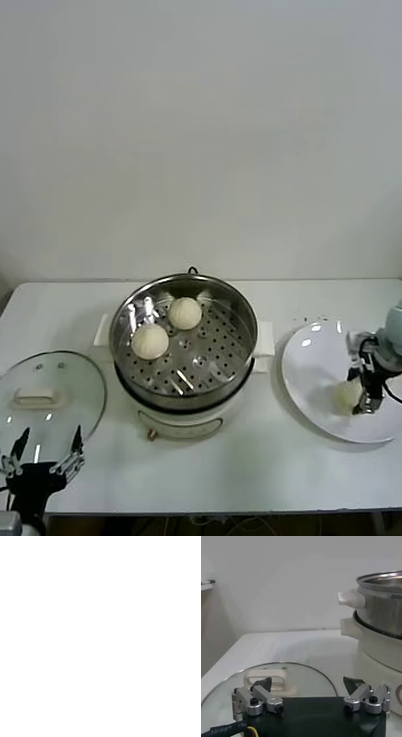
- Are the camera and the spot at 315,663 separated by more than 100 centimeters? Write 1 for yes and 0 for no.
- 0
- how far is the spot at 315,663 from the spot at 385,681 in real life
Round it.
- 22 centimeters.
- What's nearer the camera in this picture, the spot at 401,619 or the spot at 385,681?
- The spot at 401,619.
